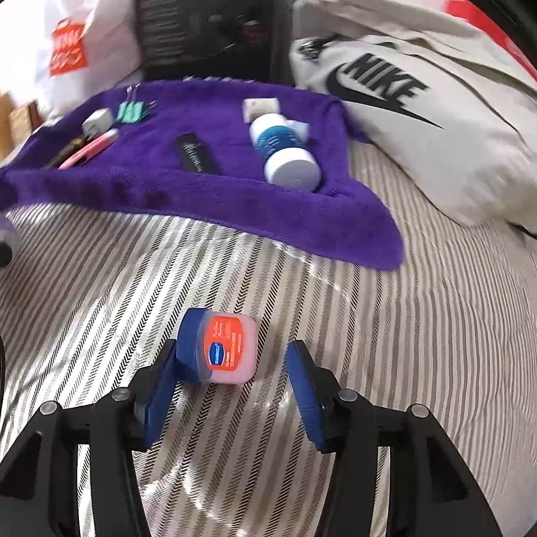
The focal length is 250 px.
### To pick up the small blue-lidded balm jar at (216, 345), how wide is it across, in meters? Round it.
around 0.04 m

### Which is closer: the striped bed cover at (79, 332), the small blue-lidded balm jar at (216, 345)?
the small blue-lidded balm jar

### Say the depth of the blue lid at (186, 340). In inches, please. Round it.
around 4 in

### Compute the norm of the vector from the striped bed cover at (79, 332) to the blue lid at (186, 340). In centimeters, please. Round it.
around 7 cm

